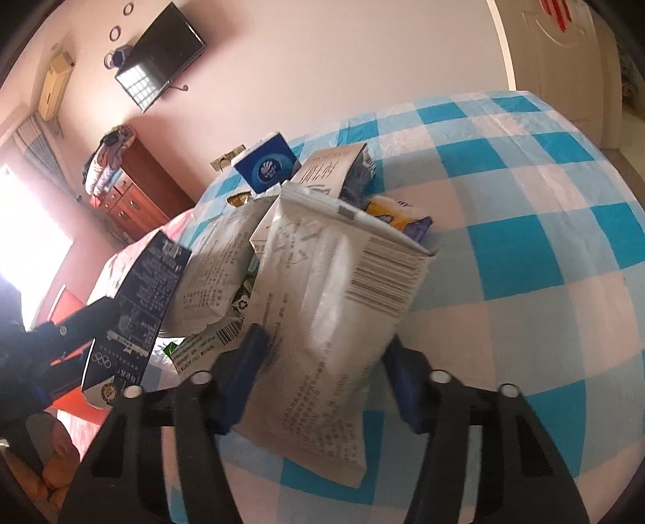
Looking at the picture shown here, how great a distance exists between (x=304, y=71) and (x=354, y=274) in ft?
4.427

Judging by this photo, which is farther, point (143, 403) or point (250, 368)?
point (250, 368)

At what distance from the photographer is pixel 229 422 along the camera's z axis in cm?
6.4

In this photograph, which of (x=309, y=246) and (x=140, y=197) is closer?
(x=309, y=246)

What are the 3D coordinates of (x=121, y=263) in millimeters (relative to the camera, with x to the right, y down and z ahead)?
(-1030, -17, 945)

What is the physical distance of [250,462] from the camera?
128 millimetres

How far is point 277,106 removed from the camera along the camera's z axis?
118.6 centimetres

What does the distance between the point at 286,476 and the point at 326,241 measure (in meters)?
0.146

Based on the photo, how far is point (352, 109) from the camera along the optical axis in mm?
1144

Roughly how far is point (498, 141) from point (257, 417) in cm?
31.0

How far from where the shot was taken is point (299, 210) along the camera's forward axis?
0.384ft

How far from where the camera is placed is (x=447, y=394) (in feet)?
0.207

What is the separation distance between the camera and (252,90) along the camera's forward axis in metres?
1.102

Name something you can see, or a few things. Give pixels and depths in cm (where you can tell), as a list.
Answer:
- white pouch (217, 265)
- wall television (161, 53)
- tall carton (331, 171): 19.4 cm
- blue tissue box (267, 167): 22.3 cm
- wooden dresser (136, 193): 151.2 cm
- barcode (380, 277): 9.2 cm

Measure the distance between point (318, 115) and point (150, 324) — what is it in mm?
1401

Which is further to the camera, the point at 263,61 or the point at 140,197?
the point at 140,197

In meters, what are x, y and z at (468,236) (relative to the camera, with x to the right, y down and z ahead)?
(0.101, -0.021, 0.154)

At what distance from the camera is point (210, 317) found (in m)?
0.139
